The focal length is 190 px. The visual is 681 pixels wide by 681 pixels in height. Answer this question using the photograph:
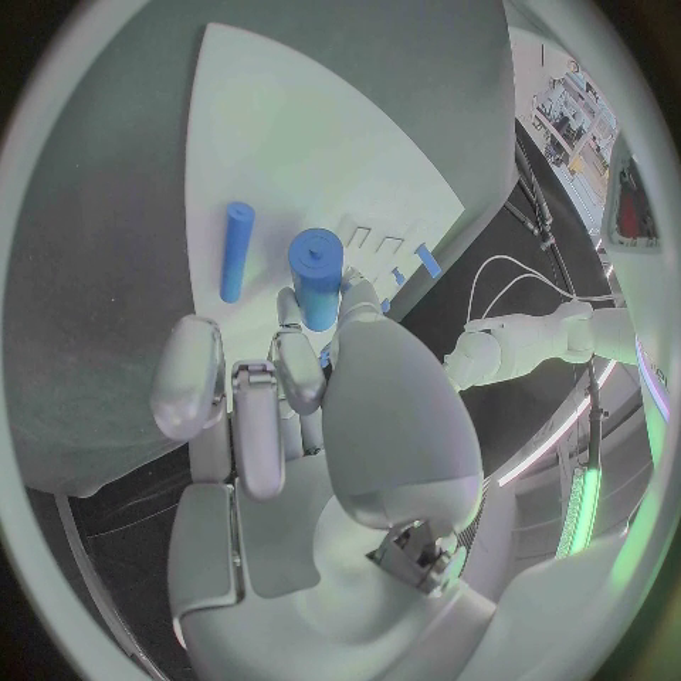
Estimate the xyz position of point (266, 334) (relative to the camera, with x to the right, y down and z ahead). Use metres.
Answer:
(-0.071, -0.005, 0.194)

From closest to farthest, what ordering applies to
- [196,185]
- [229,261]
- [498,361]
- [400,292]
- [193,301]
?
[196,185] < [229,261] < [193,301] < [498,361] < [400,292]

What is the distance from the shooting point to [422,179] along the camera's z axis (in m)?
0.144

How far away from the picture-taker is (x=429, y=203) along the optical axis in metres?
0.183

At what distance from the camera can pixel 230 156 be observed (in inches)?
2.42

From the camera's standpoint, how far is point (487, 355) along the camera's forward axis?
304 mm

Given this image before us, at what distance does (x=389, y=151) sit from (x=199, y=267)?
13.6 centimetres

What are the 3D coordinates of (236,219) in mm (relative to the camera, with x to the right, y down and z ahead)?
(-44, -44, 74)

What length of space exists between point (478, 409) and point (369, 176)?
42.44 inches

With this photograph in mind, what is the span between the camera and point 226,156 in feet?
0.198

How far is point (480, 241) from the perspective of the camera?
1.759 feet

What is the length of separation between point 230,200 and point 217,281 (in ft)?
0.151

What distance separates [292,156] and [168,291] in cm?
9.6

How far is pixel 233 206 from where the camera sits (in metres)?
0.075

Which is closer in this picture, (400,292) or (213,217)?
(213,217)

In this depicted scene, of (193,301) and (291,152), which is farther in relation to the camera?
(193,301)

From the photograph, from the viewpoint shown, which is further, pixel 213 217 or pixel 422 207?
pixel 422 207

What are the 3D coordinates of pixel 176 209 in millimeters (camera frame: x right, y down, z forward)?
(-74, -49, 64)

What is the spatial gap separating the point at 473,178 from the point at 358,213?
0.216 metres

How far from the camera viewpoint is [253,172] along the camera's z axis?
0.241ft

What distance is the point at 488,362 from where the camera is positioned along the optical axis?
303mm

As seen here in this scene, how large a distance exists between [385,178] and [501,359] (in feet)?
1.201

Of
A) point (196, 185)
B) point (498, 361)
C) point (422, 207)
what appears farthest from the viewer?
point (498, 361)
